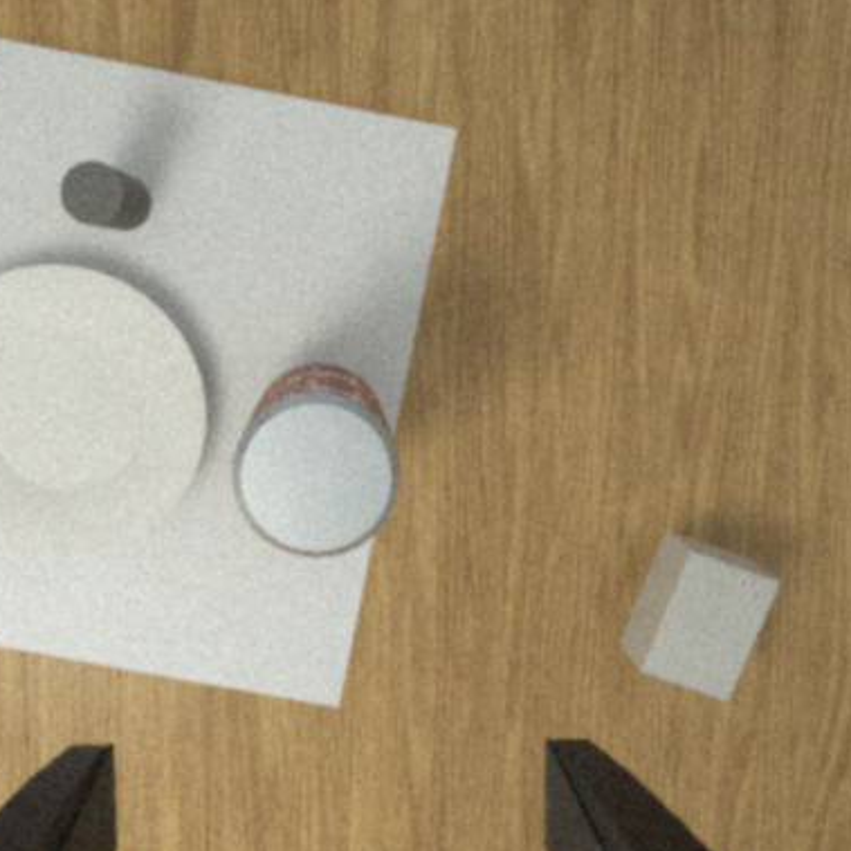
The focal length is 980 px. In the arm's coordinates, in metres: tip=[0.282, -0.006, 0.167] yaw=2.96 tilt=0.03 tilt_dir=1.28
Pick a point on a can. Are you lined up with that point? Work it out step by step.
Can: at (317, 463)
Spot straight below the gripper: (328, 460)
Offset right in the image ≈ -0.004 m
Offset up in the image ≈ -0.002 m
Image right, in the arm's axes = (cos(yaw), sin(yaw)) = (cos(2.96), sin(2.96)) = (-0.984, 0.181)
Image up, in the arm's axes = (-sin(yaw), cos(yaw)) = (-0.181, -0.984)
Move = offset right × image right + offset up × image up = -0.004 × (-0.984, 0.181) + (-0.002) × (-0.181, -0.984) = (0.004, 0.001) m
Target = tip + move = (0.282, -0.006) + (0.004, 0.001) = (0.286, -0.005) m
Distance to move = √(0.004² + 0.001²) = 0.004 m
Lined up (within 0.02 m)? 0.004 < 0.02, so yes
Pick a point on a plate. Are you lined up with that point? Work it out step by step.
Plate: at (57, 409)
Spot straight below the gripper: (328, 460)
Offset right in the image ≈ -0.137 m
Offset up in the image ≈ 0.002 m
Image right, in the arm's axes = (cos(yaw), sin(yaw)) = (cos(2.96), sin(2.96)) = (-0.984, 0.181)
Image up, in the arm's axes = (-sin(yaw), cos(yaw)) = (-0.181, -0.984)
Move = offset right × image right + offset up × image up = -0.137 × (-0.984, 0.181) + 0.002 × (-0.181, -0.984) = (0.134, -0.027) m
Target = tip + move = (0.282, -0.006) + (0.134, -0.027) = (0.416, -0.033) m
Distance to move = √(0.134² + (-0.027)²) = 0.137 m
Lined up (within 0.02 m)? 0.137 ≥ 0.02, so no
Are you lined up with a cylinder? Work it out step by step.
Cylinder: at (104, 196)
Spot straight below the gripper: (328, 460)
Offset right in the image ≈ -0.093 m
Offset up in the image ≈ 0.103 m
Image right, in the arm's axes = (cos(yaw), sin(yaw)) = (cos(2.96), sin(2.96)) = (-0.984, 0.181)
Image up, in the arm's axes = (-sin(yaw), cos(yaw)) = (-0.181, -0.984)
Move = offset right × image right + offset up × image up = -0.093 × (-0.984, 0.181) + 0.103 × (-0.181, -0.984) = (0.073, -0.118) m
Target = tip + move = (0.282, -0.006) + (0.073, -0.118) = (0.355, -0.124) m
Distance to move = √(0.073² + (-0.118)²) = 0.139 m
Lined up (within 0.02 m)? 0.139 ≥ 0.02, so no
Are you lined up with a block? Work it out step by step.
Block: at (699, 616)
Spot straight below the gripper: (328, 460)
Offset right in the image ≈ 0.179 m
Offset up in the image ≈ -0.096 m
Image right, in the arm's axes = (cos(yaw), sin(yaw)) = (cos(2.96), sin(2.96)) = (-0.984, 0.181)
Image up, in the arm's axes = (-sin(yaw), cos(yaw)) = (-0.181, -0.984)
Move = offset right × image right + offset up × image up = 0.179 × (-0.984, 0.181) + (-0.096) × (-0.181, -0.984) = (-0.159, 0.127) m
Target = tip + move = (0.282, -0.006) + (-0.159, 0.127) = (0.123, 0.121) m
Distance to move = √((-0.159)² + 0.127²) = 0.203 m
Lined up (within 0.02 m)? 0.203 ≥ 0.02, so no
